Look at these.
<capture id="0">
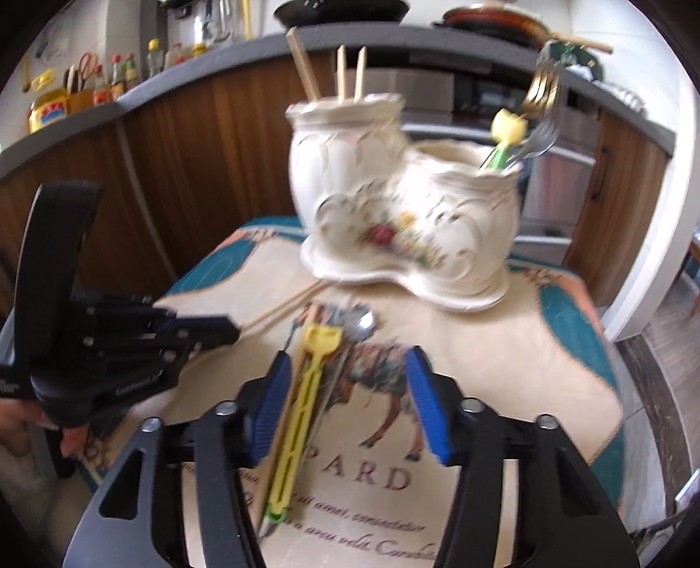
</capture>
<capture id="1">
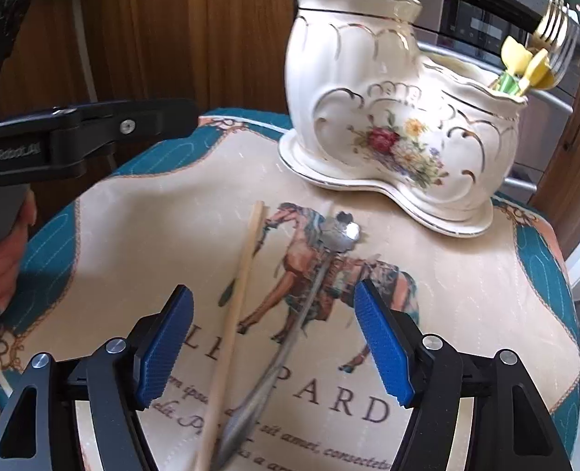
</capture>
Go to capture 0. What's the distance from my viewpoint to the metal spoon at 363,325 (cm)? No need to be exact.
Roughly 20 cm from the viewpoint.
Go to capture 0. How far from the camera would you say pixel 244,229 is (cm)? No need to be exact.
Looks like 33 cm.
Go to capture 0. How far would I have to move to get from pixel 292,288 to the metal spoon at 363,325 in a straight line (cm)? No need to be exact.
They're about 8 cm apart.
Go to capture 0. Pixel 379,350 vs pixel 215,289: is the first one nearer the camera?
yes
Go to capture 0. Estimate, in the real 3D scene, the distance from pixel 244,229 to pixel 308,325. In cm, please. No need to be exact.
Estimated: 20 cm.
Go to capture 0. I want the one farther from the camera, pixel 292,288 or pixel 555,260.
Pixel 555,260 is the farther one.
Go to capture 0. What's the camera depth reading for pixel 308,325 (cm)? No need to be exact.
It's 20 cm away.
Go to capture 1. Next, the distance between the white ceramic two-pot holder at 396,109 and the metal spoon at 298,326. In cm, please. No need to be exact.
Estimated: 14 cm.
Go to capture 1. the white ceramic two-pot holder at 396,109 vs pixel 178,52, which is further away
Pixel 178,52, by depth.
